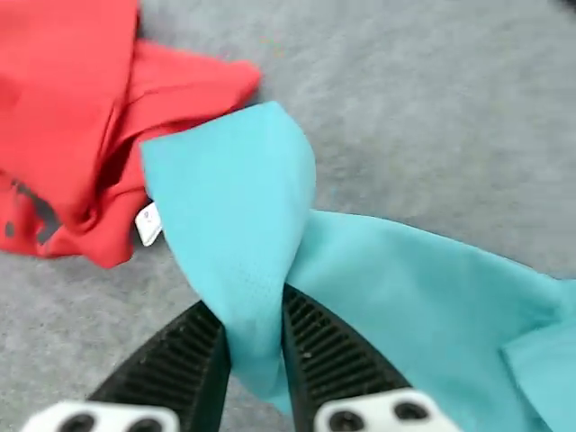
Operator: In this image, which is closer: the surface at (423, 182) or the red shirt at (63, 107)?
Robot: The red shirt at (63, 107) sits closer.
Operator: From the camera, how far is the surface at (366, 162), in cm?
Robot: Looks like 27.0 centimetres.
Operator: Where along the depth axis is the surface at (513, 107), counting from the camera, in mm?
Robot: Roughly 283 millimetres.
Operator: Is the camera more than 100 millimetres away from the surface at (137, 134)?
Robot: yes
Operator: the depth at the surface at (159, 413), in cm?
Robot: 7.3 centimetres, roughly.
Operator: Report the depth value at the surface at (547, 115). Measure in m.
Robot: I'd say 0.286 metres.
